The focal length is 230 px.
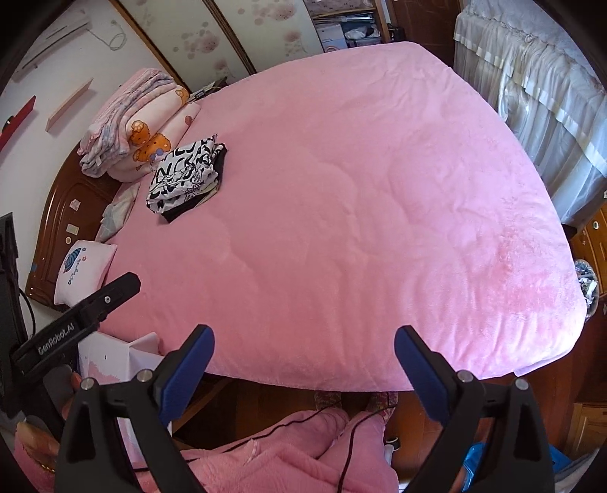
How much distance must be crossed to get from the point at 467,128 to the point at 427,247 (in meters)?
0.44

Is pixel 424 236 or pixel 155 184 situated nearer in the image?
pixel 424 236

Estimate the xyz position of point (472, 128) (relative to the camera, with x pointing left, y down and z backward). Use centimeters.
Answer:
(-49.8, -38.5, -46.3)

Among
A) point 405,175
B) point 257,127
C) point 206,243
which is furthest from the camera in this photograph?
point 257,127

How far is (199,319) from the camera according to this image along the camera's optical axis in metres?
0.51

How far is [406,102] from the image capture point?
59.7 centimetres

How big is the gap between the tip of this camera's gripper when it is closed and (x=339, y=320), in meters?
0.29

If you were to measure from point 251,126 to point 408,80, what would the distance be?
683 millimetres

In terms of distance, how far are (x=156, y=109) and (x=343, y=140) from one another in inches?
41.81

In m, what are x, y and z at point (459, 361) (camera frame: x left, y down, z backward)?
(-0.262, 0.173, -0.297)

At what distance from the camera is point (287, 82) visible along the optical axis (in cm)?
95.0

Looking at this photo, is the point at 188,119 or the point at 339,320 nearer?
the point at 339,320

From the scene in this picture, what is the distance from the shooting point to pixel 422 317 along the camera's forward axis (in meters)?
0.35

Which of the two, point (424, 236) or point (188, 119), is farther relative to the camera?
point (188, 119)

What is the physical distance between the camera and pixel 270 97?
91.9 centimetres

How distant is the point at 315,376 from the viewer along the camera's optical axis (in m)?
0.39

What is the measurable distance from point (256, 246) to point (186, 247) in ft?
0.83

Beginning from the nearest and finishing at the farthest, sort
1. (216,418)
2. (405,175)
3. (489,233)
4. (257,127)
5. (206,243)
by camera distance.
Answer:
(489,233) < (405,175) < (206,243) < (257,127) < (216,418)

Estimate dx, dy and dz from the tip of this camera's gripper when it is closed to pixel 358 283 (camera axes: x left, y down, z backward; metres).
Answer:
(-0.100, 0.009, -0.286)

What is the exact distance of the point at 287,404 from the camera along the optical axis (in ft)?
3.36

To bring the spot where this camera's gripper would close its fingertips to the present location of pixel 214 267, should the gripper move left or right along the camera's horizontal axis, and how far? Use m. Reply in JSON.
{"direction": "left", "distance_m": 0.223}

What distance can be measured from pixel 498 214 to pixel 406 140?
31.3 cm

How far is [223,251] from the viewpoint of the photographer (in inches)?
22.16

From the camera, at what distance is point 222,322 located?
1.576ft

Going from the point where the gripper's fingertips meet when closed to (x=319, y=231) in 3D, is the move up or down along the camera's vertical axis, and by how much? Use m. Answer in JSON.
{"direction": "up", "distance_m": 0.096}

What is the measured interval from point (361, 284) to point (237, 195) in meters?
0.45

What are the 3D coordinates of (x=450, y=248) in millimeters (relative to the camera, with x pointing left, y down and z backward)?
(-280, -21, -376)
